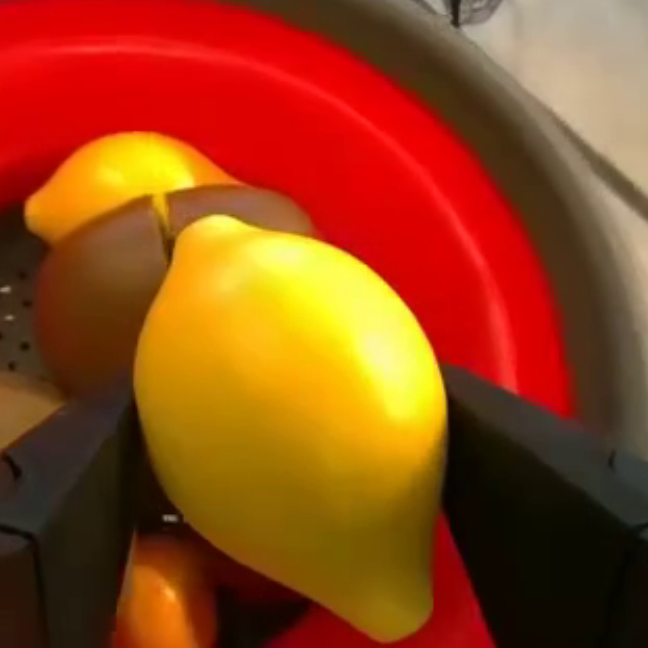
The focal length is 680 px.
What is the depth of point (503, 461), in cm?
7.9
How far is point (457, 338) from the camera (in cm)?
15.4
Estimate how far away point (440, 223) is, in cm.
16.2
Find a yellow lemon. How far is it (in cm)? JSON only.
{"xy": [288, 386], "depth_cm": 8.6}
